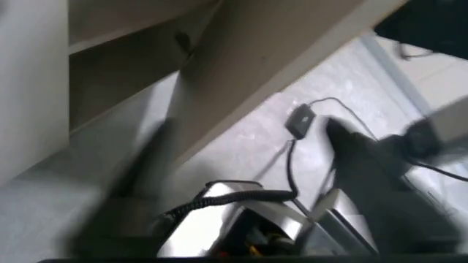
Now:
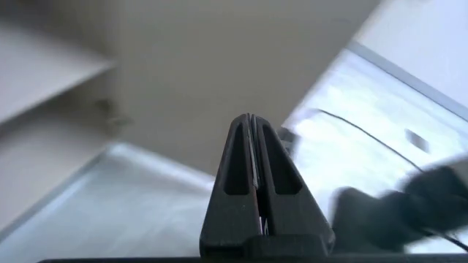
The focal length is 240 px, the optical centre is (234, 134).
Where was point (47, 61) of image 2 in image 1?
out of view
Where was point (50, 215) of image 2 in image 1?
[115, 123]
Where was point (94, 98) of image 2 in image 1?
[180, 29]
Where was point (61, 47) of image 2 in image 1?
out of view
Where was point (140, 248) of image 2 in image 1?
[182, 172]
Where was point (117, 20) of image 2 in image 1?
out of view
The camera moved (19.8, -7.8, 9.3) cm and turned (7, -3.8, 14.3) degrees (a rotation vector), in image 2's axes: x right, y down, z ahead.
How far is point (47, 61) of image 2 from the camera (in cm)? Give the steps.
Match in image 1: out of view, so can't triangulate
Estimated depth ~ 43.7 cm
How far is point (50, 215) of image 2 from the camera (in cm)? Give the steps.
Match in image 1: (115, 123)
Lens distortion: small
Corrected for the turn = (115, 123) rotated by (-7, 3.8, -14.3) degrees = (138, 179)
Disparity in x = 138 - 50 = 88 px
Pixels from centre = 138 - 234 = -96 px
Depth = (focal length * move right - pixels from centre * move ahead) / disparity = (240 * 19.8 - (-96) * 9.3) / 88 = (4752 - (-892.8)) / 88 = 5644.8 / 88 = 64.1 cm
